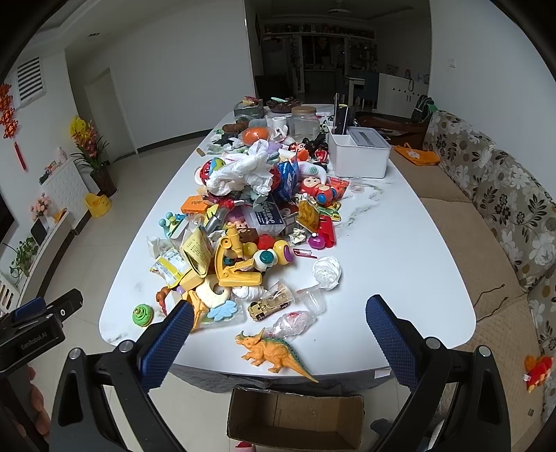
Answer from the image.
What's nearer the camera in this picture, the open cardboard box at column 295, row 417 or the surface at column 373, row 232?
the surface at column 373, row 232
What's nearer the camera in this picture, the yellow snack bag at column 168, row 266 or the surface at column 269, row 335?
the surface at column 269, row 335
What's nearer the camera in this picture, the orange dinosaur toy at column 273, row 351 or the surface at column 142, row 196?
the orange dinosaur toy at column 273, row 351
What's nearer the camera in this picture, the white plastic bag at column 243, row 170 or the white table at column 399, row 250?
the white plastic bag
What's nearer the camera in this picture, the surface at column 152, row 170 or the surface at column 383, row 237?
the surface at column 383, row 237
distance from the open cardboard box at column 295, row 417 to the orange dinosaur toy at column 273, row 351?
76.7 cm
